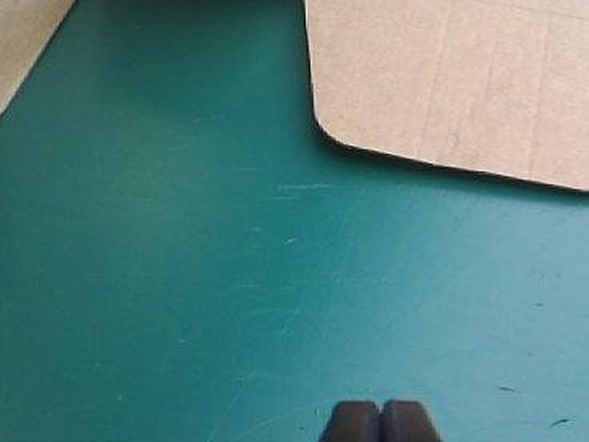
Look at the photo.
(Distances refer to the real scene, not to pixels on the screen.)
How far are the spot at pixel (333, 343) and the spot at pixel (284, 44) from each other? Close to 15.3cm.
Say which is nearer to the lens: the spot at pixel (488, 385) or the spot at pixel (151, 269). The spot at pixel (488, 385) is nearer the lens.
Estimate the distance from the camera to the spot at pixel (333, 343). About 26.9cm.
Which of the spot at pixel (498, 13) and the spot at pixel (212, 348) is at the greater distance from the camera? The spot at pixel (498, 13), it's more distant.
